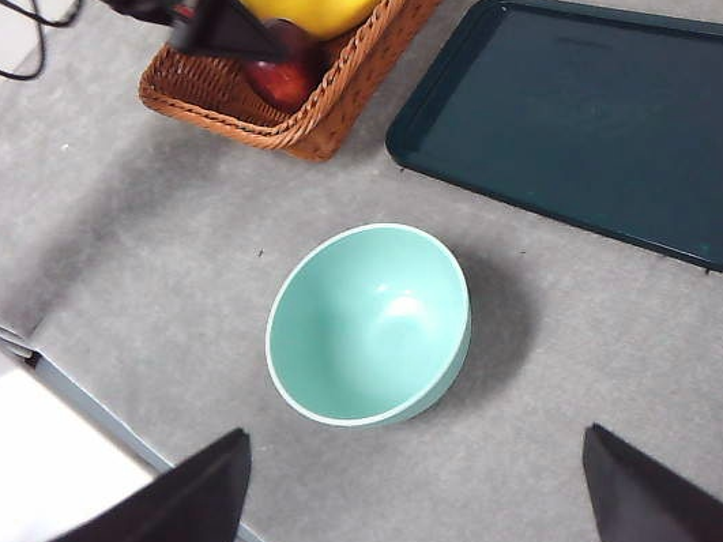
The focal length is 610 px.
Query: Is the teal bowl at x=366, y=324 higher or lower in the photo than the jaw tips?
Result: In the photo, the teal bowl at x=366, y=324 appears higher than the jaw tips.
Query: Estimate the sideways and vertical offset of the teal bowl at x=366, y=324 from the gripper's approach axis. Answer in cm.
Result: The in-plane displacement from the gripper axis to the teal bowl at x=366, y=324 amounts to 3.2 cm to the left and 8.2 cm down.
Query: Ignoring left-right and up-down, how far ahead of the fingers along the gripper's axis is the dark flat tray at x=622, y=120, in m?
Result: Around 0.302 m forward.
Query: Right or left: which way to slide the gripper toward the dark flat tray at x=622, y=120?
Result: Right, no doubt.
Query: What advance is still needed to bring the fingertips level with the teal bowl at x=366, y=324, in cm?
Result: 24.8 cm ahead.
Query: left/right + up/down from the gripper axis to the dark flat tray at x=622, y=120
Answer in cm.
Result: Shift 13.1 cm to the right and 3.6 cm up.
